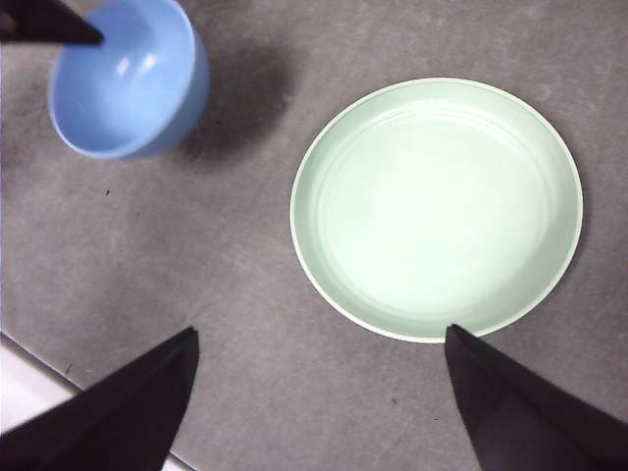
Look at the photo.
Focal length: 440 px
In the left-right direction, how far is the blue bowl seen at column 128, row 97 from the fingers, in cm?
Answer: 17 centimeters left
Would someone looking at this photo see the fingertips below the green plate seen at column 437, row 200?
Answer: yes
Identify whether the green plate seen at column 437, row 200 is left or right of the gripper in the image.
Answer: right
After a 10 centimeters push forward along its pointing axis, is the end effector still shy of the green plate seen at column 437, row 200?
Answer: yes
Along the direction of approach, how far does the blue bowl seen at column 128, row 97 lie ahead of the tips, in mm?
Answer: about 307 millimeters
